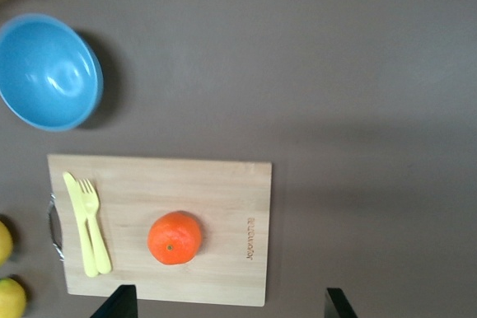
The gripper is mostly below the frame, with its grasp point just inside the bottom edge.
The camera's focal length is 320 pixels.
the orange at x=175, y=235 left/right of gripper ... left
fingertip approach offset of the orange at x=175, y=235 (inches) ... 10.6
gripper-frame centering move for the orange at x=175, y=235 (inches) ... left by 3.7, down by 1.2
